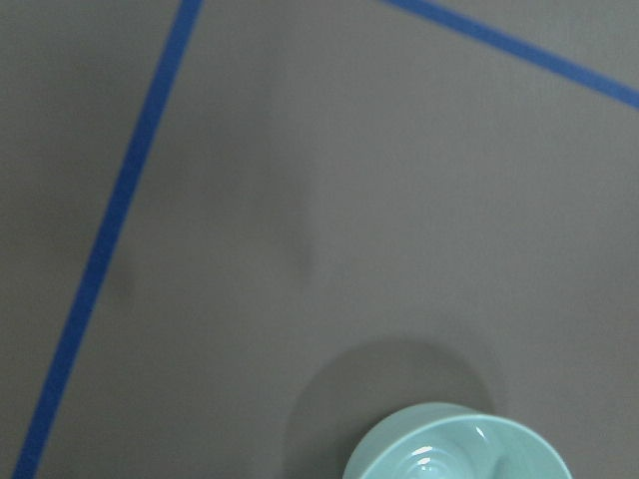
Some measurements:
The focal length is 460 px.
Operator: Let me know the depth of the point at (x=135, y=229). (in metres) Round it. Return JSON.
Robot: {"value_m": 0.23}
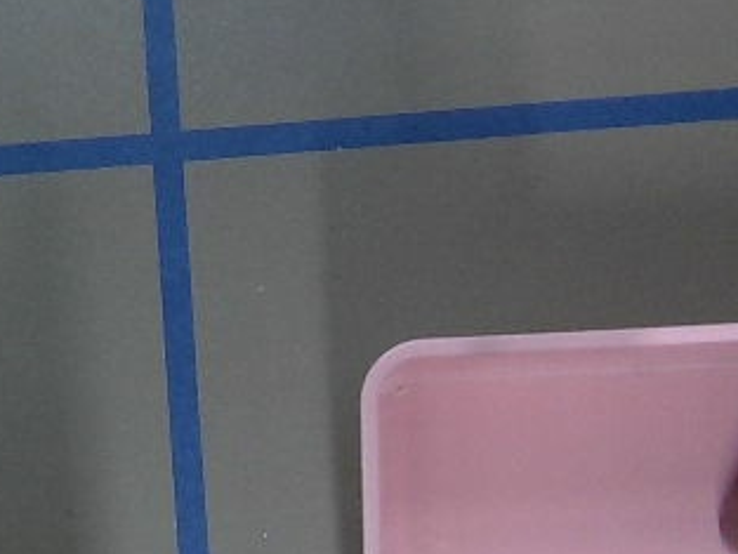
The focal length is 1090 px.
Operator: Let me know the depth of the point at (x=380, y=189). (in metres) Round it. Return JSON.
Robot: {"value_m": 0.36}
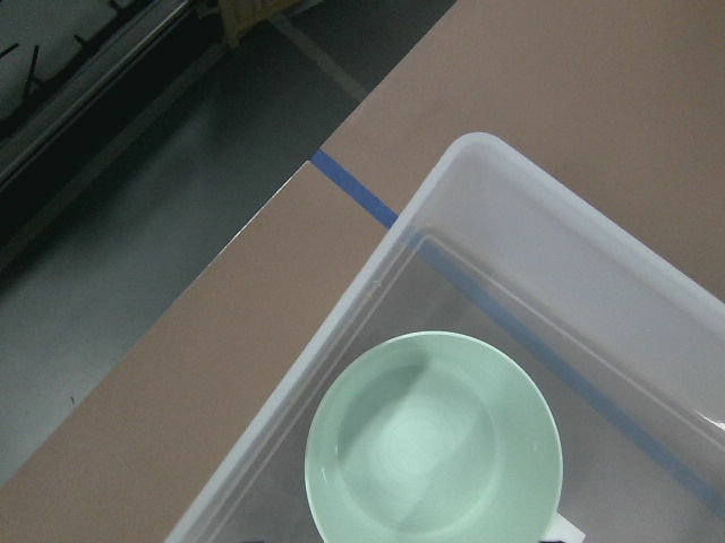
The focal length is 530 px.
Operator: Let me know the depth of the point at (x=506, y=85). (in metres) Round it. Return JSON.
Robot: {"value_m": 0.32}
